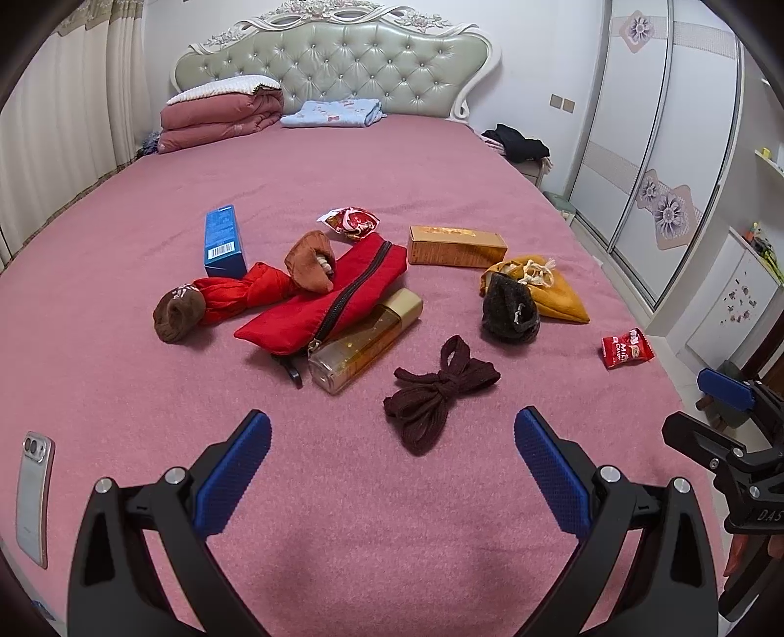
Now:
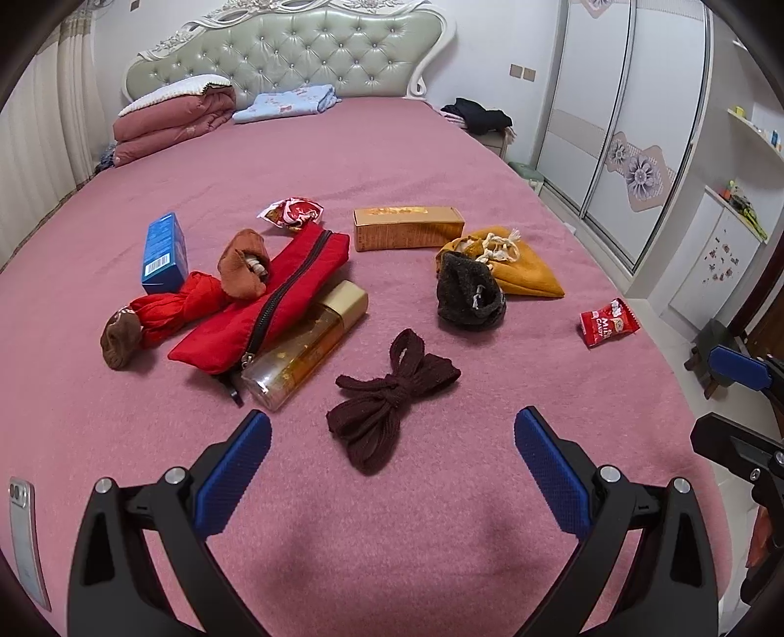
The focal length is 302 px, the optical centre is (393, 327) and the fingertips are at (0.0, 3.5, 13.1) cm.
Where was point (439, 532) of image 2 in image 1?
[473, 511]
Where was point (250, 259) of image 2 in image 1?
[319, 257]
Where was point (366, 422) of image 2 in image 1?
[421, 408]
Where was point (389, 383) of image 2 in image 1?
[441, 378]
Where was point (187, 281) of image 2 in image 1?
[251, 270]
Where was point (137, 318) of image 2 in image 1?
[202, 296]
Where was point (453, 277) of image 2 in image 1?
[500, 294]
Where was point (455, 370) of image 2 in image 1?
[496, 373]
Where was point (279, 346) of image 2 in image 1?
[344, 337]
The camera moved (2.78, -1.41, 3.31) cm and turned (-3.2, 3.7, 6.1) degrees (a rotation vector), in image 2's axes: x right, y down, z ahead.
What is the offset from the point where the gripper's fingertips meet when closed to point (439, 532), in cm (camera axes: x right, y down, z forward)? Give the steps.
Same point in image 1: (473, 511)
Lens distortion: too large to triangulate
Estimated depth ≈ 14.8 cm
Right of the camera ≈ 2.8 cm
Down from the camera ≈ 12.3 cm
From the fingertips = (right, down, depth) − fingertips = (2.8, 12.3, 14.8) − (0.0, 3.5, 13.1) = (2.8, 8.8, 1.7) cm
Between the fingers? no
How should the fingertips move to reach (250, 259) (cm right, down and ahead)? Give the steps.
Same point in image 1: (319, 257)
Lens distortion: too large to triangulate
Estimated depth ≈ 23.6 cm
Right of the camera ≈ -12.4 cm
Down from the camera ≈ -5.9 cm
From the fingertips = (right, down, depth) − fingertips = (-12.4, -5.9, 23.6) − (0.0, 3.5, 13.1) = (-12.4, -9.4, 10.5) cm
Between the fingers? no
